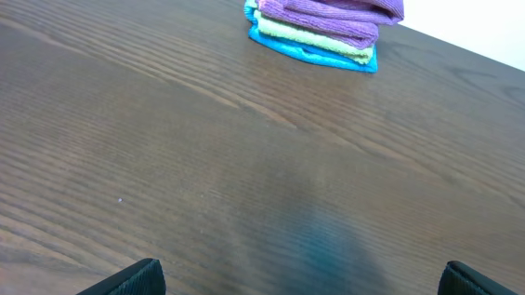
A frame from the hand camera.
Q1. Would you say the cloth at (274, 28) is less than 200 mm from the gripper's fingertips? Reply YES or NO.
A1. NO.

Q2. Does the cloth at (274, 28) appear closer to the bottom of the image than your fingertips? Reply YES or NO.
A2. NO.

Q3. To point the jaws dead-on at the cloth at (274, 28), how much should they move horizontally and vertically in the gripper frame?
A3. 29 mm to the left; 63 mm up.

